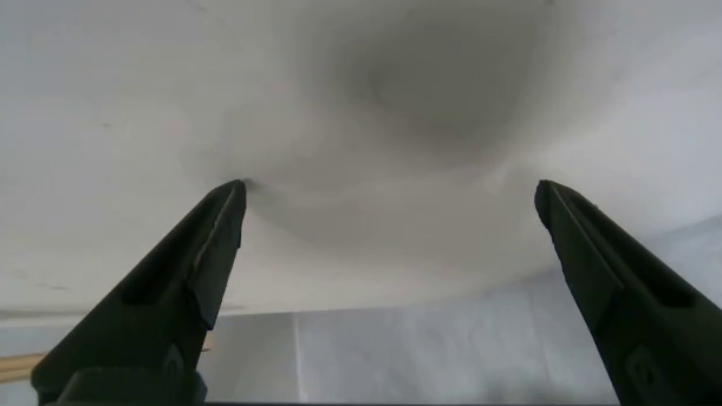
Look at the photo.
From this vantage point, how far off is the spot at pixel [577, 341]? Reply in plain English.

The spot at pixel [577, 341] sits 23.5 inches from the camera.

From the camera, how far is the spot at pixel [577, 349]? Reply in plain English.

The spot at pixel [577, 349] lies at roughly 23.4 inches from the camera.

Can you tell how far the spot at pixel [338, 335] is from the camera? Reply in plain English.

The estimated depth of the spot at pixel [338, 335] from the camera is 35.2 inches.

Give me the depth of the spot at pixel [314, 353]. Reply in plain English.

In camera coordinates, the spot at pixel [314, 353] has a depth of 36.0 inches.

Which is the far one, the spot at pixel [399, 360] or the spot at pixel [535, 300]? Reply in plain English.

Between the spot at pixel [399, 360] and the spot at pixel [535, 300], the greater distance from the camera belongs to the spot at pixel [399, 360].

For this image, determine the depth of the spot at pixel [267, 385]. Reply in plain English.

The spot at pixel [267, 385] sits 32.1 inches from the camera.

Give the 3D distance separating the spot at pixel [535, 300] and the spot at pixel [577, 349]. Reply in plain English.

A straight line from the spot at pixel [535, 300] to the spot at pixel [577, 349] would be 3.6 inches long.

